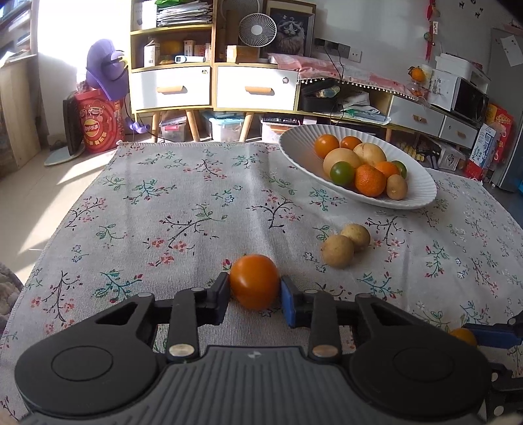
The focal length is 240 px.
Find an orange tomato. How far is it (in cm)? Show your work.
Position in the image: (254, 281)
Edges: (251, 254), (258, 311)
Size in pixels = sqrt((258 - 251)**2 + (311 - 254)**2) = 57 px
Actual size ~ 3.4 cm
Depth = focal length * actual size / size in pixels = 240 * 3.4 / 57 = 14.3 cm
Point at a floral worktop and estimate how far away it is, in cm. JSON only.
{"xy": [195, 209], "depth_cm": 22.2}
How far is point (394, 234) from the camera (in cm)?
21.6
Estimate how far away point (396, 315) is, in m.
0.073
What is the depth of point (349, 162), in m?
0.251
